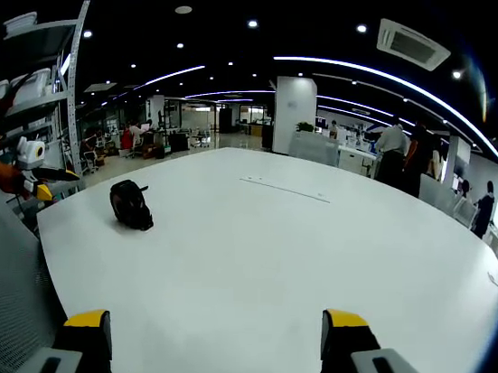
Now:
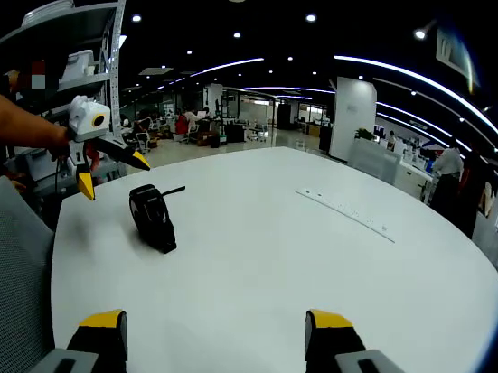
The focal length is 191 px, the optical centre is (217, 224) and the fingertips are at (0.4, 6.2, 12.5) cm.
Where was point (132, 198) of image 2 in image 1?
[114, 192]
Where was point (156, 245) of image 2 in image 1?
[138, 227]
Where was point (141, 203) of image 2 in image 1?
[124, 193]
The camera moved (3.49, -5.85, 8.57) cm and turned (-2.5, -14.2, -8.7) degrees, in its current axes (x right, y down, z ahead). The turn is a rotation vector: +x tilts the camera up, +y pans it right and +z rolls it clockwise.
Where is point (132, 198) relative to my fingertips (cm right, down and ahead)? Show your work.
In image 1: (114, 192)
Lens distortion: too large to triangulate
Depth ~ 27.0 cm
Right of the camera ~ -13.0 cm
Down from the camera ~ -4.0 cm
From the fingertips = (right, down, depth) - fingertips = (-13.0, -4.0, 27.0) - (0.4, 6.2, 12.5) = (-13.4, -10.2, 14.5) cm
Would the fingertips close on that exact spot? no
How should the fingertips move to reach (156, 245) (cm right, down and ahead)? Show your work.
In image 1: (138, 227)
Lens distortion: too large to triangulate
Depth ~ 27.8 cm
Right of the camera ~ -9.2 cm
Down from the camera ~ 3.2 cm
From the fingertips = (right, down, depth) - fingertips = (-9.2, 3.2, 27.8) - (0.4, 6.2, 12.5) = (-9.6, -3.0, 15.3) cm
Would the fingertips close on that exact spot? no
